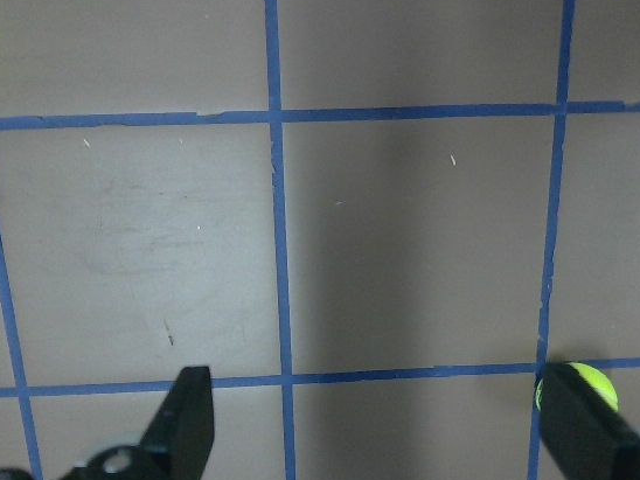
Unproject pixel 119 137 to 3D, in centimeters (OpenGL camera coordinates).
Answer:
(-16.4, 8.5, -45.4)

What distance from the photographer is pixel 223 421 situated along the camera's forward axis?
518 mm

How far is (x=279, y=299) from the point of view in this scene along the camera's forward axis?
491mm

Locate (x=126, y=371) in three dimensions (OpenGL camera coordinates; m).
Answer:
(-0.176, -0.121, -0.503)

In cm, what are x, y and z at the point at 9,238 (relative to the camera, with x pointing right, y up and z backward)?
(-26.4, 0.1, -47.2)

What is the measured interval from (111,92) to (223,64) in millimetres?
93

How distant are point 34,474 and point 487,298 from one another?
46.0cm

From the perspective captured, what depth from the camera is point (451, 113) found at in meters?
0.46

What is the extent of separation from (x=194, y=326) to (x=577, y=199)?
0.36 metres

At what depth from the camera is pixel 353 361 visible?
507mm

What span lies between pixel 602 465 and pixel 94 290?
45.5 cm

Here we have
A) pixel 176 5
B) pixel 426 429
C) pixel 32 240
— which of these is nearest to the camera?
pixel 176 5

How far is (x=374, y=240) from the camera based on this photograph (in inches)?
18.92

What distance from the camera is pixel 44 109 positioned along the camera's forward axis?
448 mm

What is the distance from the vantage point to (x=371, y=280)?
48.9 centimetres

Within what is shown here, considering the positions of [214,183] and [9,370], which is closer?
[214,183]

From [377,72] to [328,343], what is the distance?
0.795 ft

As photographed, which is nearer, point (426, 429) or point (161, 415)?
point (161, 415)

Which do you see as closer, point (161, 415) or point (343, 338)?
point (161, 415)

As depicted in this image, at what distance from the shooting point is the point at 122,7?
16.97 inches

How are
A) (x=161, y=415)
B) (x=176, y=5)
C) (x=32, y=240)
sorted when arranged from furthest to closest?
(x=32, y=240), (x=176, y=5), (x=161, y=415)

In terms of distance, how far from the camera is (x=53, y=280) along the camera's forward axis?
48.1 centimetres

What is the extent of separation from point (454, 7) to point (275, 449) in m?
0.43
